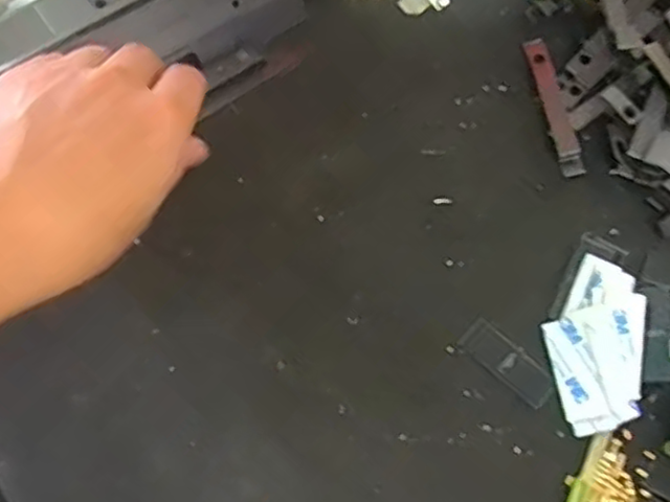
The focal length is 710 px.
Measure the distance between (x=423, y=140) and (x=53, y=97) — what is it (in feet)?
0.70

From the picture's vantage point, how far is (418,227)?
38.9cm

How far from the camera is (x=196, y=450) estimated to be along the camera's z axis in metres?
0.33

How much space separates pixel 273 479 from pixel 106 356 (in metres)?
0.10

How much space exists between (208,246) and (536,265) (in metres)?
0.18

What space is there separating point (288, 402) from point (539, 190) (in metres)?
0.19

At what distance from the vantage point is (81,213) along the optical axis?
0.878ft

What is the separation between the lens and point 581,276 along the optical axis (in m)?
0.38

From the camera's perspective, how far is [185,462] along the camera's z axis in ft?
1.07

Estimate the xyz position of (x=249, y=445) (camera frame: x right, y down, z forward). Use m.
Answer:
(-0.040, 0.091, 0.331)

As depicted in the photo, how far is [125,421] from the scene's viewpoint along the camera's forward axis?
332 mm

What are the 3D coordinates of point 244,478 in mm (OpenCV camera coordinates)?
(-42, 105, 325)

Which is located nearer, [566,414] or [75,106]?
[75,106]

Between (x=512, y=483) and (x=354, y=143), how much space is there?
0.20 metres

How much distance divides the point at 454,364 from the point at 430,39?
21.0 centimetres

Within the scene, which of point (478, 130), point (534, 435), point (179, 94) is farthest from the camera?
point (478, 130)

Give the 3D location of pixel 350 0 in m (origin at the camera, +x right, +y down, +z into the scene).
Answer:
(0.010, -0.159, 0.449)

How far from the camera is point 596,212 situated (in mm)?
399

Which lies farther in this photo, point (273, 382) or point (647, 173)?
point (647, 173)

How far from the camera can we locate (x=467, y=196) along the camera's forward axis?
1.308 feet

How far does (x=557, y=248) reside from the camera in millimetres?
386

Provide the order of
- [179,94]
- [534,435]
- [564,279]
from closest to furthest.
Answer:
1. [179,94]
2. [534,435]
3. [564,279]

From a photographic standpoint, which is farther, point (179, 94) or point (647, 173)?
point (647, 173)
